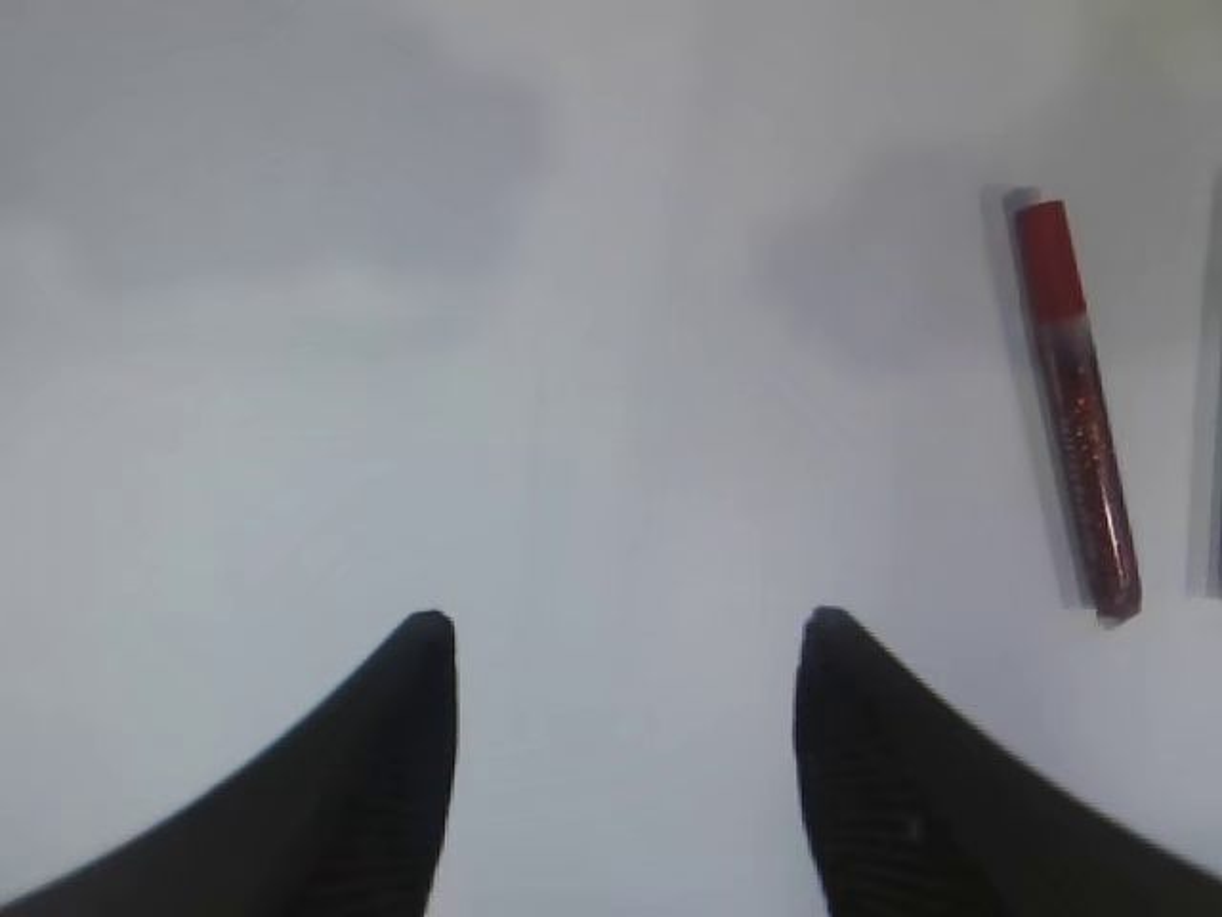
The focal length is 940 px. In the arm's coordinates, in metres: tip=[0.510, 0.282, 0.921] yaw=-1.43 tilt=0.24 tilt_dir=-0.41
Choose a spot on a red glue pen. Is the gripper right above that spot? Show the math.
Red glue pen: pixel (1074, 413)
Going straight down, the gripper lands at: (555, 452)
Offset right in the picture ≈ 0.148 m
Offset up in the picture ≈ 0.011 m
Picture right, in the arm's axes = (cos(yaw), sin(yaw)) = (cos(-1.43), sin(-1.43)) = (0.140, -0.990)
Picture up, in the arm's axes = (-sin(yaw), cos(yaw)) = (0.990, 0.140)
Move = offset right × picture right + offset up × picture up = 0.148 × (0.140, -0.990) + 0.011 × (0.990, 0.140) = (0.032, -0.145) m
New position = tip + move = (0.510, 0.282) + (0.032, -0.145) = (0.542, 0.137) m
Length of the move = √(0.032² + (-0.145)²) = 0.148 m
Lined up (within 0.02 m)? 0.148 ≥ 0.02, so no
